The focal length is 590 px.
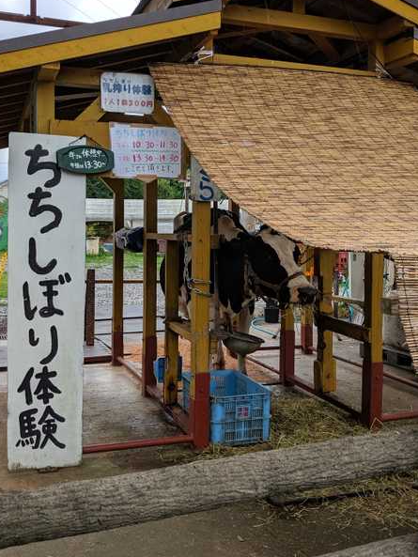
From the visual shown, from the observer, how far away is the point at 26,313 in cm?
493

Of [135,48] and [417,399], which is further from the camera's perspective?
[417,399]

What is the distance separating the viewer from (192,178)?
5557 millimetres

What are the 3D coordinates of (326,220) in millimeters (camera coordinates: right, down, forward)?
(712, -355, 3567)

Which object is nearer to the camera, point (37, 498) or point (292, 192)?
point (37, 498)

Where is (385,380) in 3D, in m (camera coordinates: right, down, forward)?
(2.47, 1.43, 8.33)

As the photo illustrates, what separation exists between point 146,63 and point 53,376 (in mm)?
3018

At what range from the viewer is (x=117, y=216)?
8.37 m

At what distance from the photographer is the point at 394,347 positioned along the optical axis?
29.7 feet

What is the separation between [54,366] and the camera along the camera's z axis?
5054mm

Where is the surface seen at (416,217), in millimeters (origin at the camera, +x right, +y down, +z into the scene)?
(1355, -400, 3846)

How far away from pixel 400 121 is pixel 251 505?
11.9 ft

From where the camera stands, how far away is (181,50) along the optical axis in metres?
5.63

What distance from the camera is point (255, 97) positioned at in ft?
17.0

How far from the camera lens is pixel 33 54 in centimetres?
465

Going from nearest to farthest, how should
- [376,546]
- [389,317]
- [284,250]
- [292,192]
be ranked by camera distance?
1. [376,546]
2. [292,192]
3. [284,250]
4. [389,317]

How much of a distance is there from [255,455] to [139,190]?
3711cm

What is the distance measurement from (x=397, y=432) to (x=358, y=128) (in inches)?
120

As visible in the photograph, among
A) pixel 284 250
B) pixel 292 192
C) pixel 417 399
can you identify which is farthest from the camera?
pixel 417 399

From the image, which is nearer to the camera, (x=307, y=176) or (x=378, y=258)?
(x=307, y=176)

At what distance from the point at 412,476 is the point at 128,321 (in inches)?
344

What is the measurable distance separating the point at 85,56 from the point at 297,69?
2133mm

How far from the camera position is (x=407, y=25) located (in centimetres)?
580
